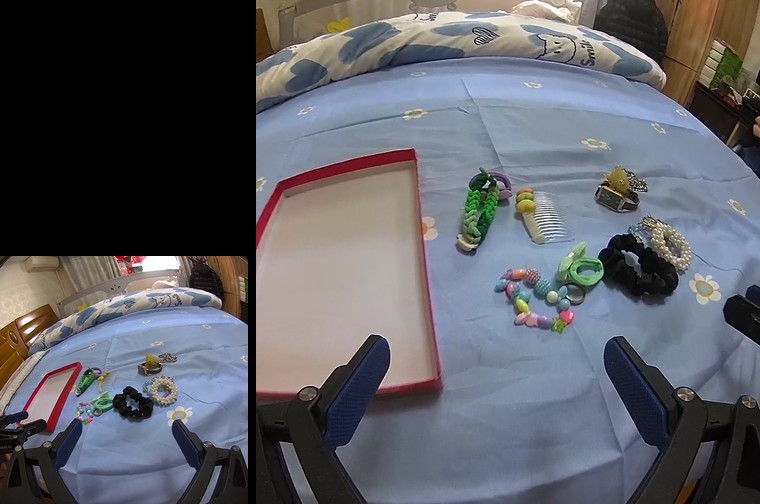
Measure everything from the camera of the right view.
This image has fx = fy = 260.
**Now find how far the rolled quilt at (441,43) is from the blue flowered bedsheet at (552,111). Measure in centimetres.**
49.8 cm.

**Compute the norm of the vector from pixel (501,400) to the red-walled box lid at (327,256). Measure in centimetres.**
21.3 cm.

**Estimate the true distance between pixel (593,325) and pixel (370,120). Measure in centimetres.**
50.1 cm.

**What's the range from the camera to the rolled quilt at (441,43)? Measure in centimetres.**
62.6 cm.

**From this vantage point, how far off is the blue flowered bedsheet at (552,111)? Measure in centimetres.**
48.9 cm.

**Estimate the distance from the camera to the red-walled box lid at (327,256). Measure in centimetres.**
22.2 cm.

